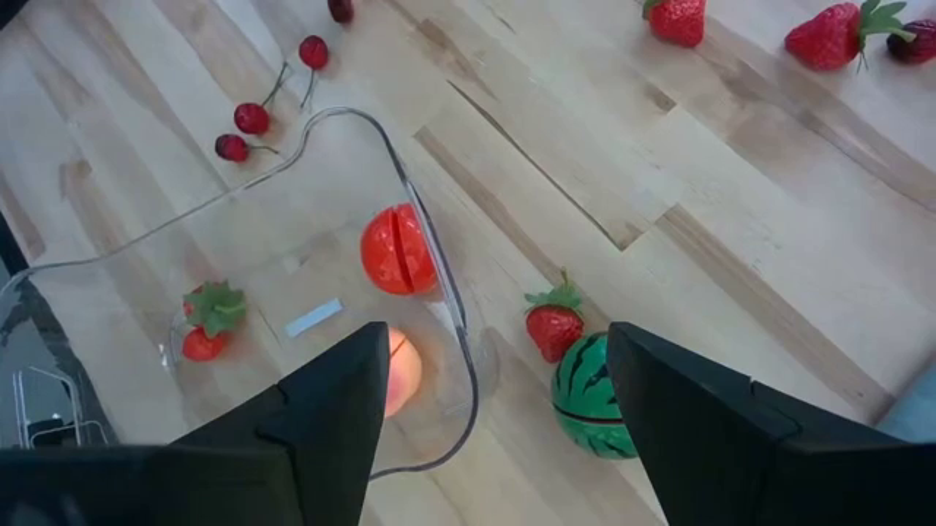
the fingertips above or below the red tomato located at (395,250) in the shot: below
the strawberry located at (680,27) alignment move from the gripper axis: 12 cm to the right, 9 cm up
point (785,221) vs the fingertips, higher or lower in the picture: higher
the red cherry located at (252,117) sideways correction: 17 cm to the left
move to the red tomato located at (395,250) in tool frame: 5 cm to the left, 3 cm down, 15 cm forward
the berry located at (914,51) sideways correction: 23 cm to the right
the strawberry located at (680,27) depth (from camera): 28 cm
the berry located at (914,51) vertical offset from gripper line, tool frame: 7 cm up
